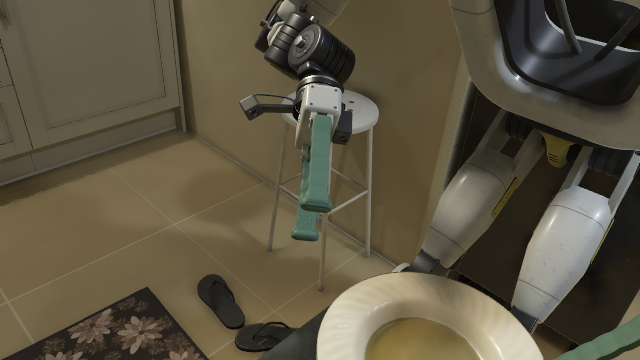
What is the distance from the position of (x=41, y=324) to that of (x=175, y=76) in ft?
4.283

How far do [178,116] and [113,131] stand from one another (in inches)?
13.14

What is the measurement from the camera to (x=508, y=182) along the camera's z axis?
97.0 centimetres

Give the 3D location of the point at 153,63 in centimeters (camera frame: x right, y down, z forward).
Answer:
(-77.6, -54.3, 227.2)

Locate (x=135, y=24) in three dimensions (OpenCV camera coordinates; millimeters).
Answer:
(-807, -680, 2131)

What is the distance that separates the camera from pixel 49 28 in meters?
1.892

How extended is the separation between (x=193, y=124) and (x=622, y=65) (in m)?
2.058

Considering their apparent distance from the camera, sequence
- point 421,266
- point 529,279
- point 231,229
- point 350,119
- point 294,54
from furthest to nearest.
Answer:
point 231,229 > point 421,266 > point 529,279 > point 294,54 > point 350,119

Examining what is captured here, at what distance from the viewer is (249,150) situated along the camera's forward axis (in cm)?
221.9

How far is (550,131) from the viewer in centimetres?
89.9

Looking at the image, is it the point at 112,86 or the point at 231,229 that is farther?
the point at 112,86

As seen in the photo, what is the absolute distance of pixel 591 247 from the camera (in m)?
0.854

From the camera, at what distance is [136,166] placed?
2.256 metres

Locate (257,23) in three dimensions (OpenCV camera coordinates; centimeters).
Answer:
(-23.8, -59.7, 185.9)

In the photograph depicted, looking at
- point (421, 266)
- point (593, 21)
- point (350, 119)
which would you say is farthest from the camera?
point (593, 21)

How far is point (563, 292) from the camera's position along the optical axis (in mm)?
863

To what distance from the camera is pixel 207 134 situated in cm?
244.0

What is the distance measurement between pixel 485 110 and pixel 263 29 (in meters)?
0.669

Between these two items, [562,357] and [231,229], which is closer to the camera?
[562,357]

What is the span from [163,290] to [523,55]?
131.8 cm

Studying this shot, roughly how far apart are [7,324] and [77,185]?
0.753 metres

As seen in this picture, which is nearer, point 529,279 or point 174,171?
point 529,279

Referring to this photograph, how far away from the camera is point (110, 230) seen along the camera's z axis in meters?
1.872
